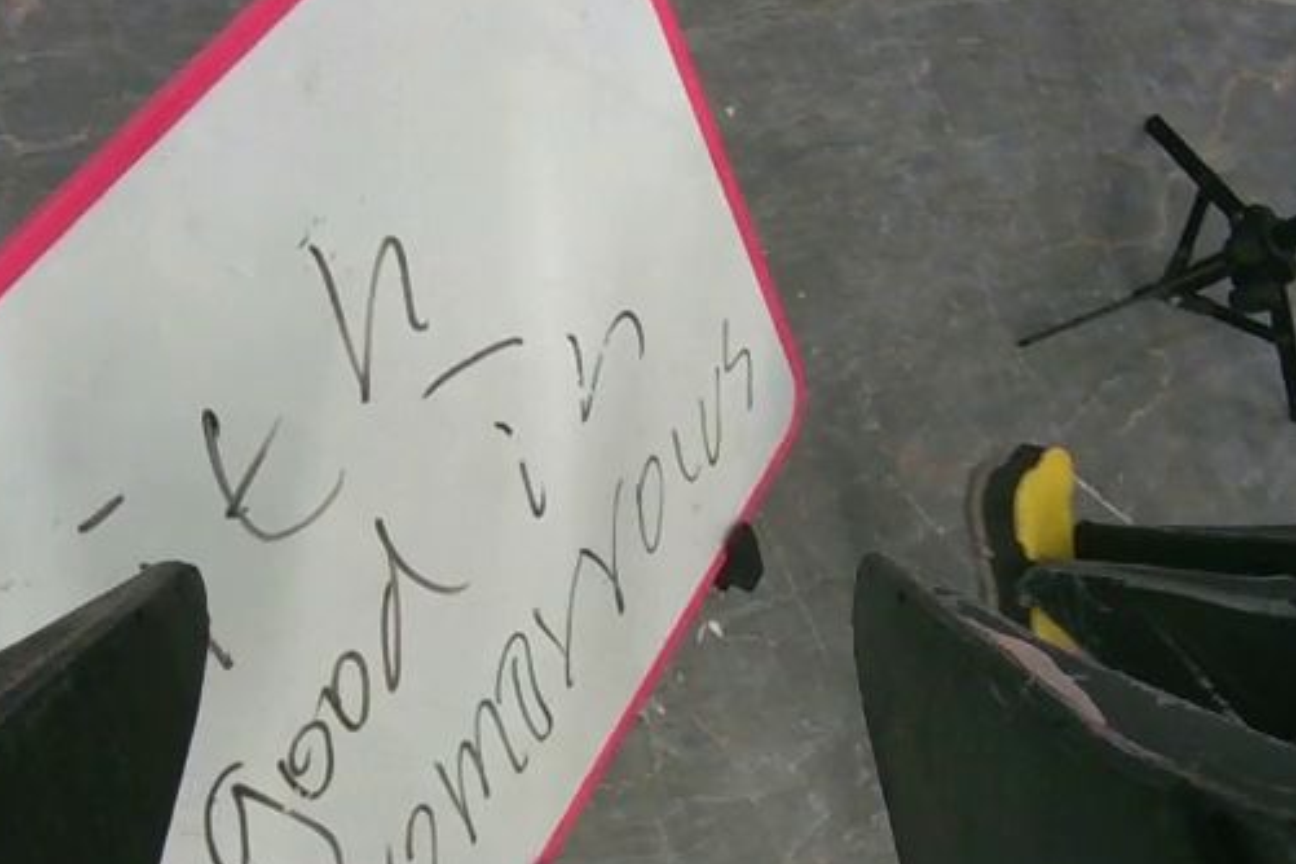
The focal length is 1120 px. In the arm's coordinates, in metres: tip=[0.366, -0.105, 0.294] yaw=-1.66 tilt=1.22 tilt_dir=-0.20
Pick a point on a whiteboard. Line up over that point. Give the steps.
Whiteboard: at (366, 358)
Spot straight below the gripper: (341, 706)
Error right in the image ≈ -0.004 m
Error up in the image ≈ 0.083 m
Image right, in the arm's axes = (cos(yaw), sin(yaw)) = (cos(-1.66), sin(-1.66)) = (-0.089, -0.996)
Image up, in the arm's axes = (-sin(yaw), cos(yaw)) = (0.996, -0.089)
Move = error right × image right + error up × image up = -0.004 × (-0.089, -0.996) + 0.083 × (0.996, -0.089) = (0.083, -0.003) m
New position = tip + move = (0.366, -0.105) + (0.083, -0.003) = (0.449, -0.108) m
Length of the move = √(0.083² + (-0.003)²) = 0.083 m
Lined up before moving (within 0.02 m)? 0.083 ≥ 0.02, so no
